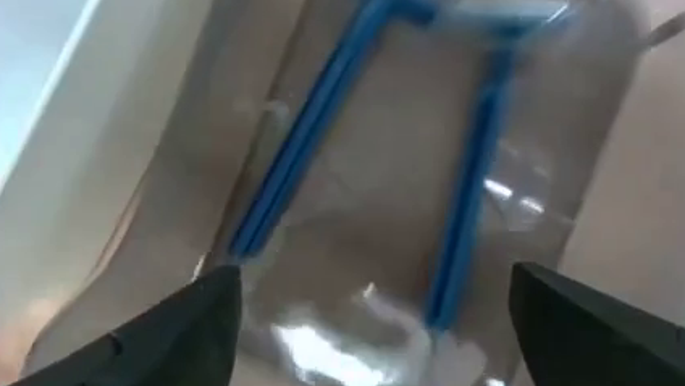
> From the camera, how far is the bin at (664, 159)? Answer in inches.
About 7.3 inches from the camera.
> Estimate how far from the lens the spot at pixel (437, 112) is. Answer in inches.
Somewhere near 7.6 inches.
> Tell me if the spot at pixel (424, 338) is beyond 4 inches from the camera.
Yes.
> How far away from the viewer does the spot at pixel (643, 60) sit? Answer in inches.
That's 7.3 inches.
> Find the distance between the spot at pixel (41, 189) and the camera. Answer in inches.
I'd say 5.5 inches.
